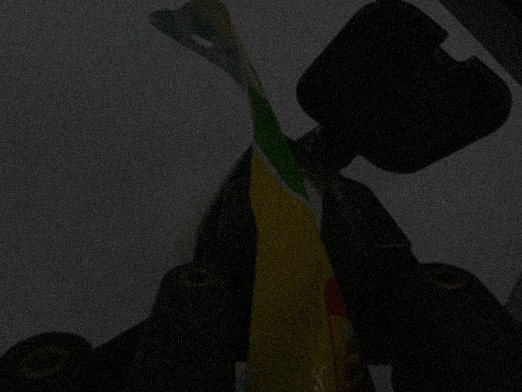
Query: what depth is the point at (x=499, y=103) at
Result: 16.6 cm
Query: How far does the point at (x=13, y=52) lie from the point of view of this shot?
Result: 25.7 cm
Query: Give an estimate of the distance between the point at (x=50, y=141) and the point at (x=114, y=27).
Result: 8.9 cm
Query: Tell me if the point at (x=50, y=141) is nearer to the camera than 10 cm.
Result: nope
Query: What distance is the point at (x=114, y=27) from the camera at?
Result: 28.2 cm
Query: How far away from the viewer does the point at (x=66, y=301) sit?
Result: 24.1 cm
